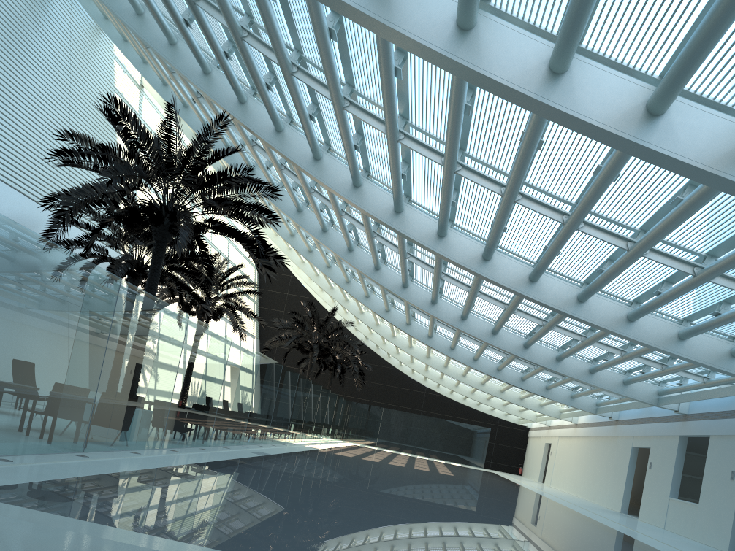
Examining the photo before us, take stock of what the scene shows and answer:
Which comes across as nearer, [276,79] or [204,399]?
[276,79]

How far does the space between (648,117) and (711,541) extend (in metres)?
12.0

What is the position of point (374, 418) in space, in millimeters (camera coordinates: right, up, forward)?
(447, -9242, 40583)

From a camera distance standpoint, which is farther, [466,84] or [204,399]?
[204,399]

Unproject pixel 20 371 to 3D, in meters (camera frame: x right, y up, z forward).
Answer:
(-4.14, -1.14, 7.52)

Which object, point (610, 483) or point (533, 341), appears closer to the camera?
point (533, 341)

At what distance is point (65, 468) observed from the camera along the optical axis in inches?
293

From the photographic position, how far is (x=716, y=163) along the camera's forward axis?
5.94 m

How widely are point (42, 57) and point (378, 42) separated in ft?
54.3

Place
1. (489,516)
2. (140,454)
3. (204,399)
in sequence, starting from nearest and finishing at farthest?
(140,454) → (489,516) → (204,399)

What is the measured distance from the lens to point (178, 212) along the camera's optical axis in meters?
12.1

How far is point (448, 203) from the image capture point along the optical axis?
10.7 meters

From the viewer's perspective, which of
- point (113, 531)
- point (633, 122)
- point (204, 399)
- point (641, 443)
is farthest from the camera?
point (641, 443)

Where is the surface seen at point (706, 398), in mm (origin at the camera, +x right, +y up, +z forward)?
(7703, -2761, 14202)

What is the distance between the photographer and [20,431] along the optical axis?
25.0ft

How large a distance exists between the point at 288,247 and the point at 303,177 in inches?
645

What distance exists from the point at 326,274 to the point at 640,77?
19244 millimetres

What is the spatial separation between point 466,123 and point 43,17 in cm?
1702

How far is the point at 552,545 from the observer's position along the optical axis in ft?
29.8

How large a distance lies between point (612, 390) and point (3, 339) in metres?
15.0

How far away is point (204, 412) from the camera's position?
1396 centimetres

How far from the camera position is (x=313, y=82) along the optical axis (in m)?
10.1

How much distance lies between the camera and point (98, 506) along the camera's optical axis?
5682mm
